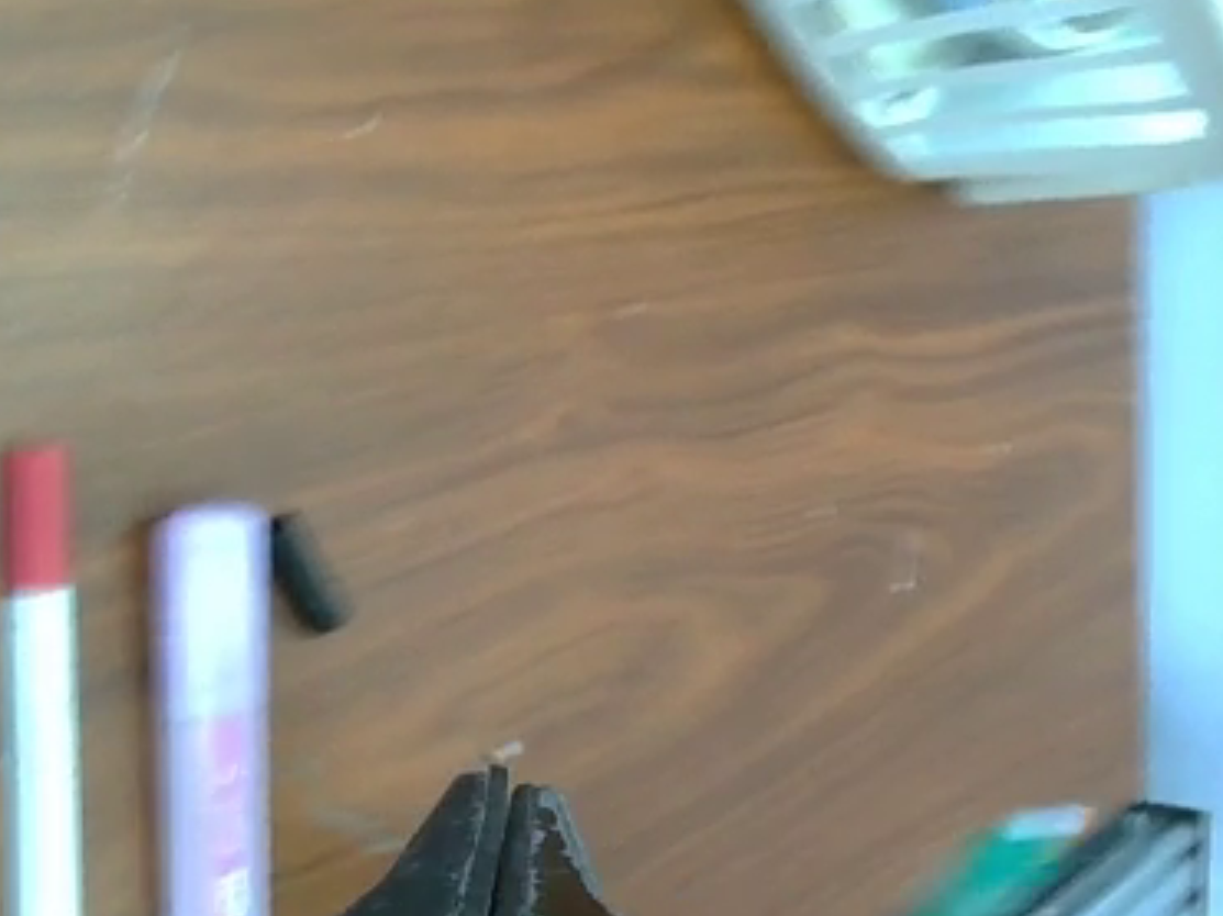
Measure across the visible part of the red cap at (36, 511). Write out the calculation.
Physical size ≈ 3.0 cm
Edge pixels: (36, 443), (36, 588)
Apparent size = 588 - 443 = 145 px
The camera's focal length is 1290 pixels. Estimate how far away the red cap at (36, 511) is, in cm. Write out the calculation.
Depth = focal length * physical size / apparent size = 1290 * 3.0 / 145 = 26.7 cm
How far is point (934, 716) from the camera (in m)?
0.54
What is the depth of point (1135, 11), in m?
0.33
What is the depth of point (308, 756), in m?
0.33
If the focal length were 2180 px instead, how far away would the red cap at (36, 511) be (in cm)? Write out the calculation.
Depth = focal length * physical size / apparent size = 2180 * 3.0 / 145 = 45.1 cm
